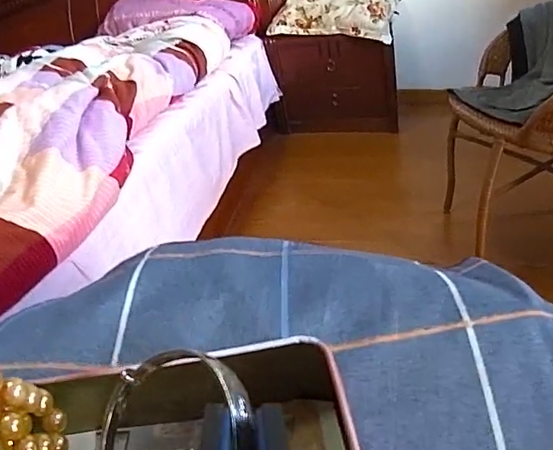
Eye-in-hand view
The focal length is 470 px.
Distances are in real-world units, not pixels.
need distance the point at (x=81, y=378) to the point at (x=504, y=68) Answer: 1371 mm
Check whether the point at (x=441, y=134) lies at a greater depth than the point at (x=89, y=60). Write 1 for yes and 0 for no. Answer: 1
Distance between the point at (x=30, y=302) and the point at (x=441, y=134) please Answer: 1800 mm
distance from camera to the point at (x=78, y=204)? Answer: 664 mm
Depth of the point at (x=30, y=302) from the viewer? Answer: 571 mm
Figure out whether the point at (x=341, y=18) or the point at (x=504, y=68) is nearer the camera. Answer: the point at (x=504, y=68)
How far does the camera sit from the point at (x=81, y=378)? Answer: 171 mm
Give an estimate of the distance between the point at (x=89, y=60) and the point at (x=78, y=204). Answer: 1088 mm
